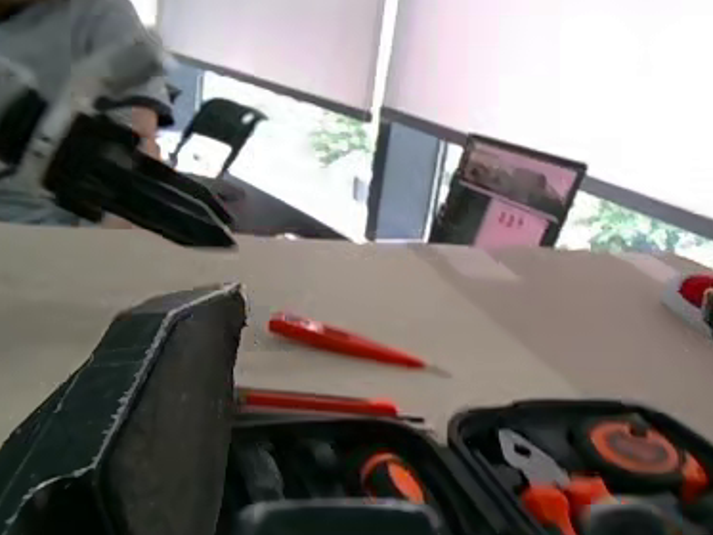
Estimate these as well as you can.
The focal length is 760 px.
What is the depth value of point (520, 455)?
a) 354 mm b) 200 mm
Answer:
a)
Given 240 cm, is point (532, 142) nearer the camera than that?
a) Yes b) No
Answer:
a)
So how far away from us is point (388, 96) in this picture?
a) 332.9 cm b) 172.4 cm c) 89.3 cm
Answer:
b)
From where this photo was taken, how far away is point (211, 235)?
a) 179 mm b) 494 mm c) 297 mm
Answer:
b)
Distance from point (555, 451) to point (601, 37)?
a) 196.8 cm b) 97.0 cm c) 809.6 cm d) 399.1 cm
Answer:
b)
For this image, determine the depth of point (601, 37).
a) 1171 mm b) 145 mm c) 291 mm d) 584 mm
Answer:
a)
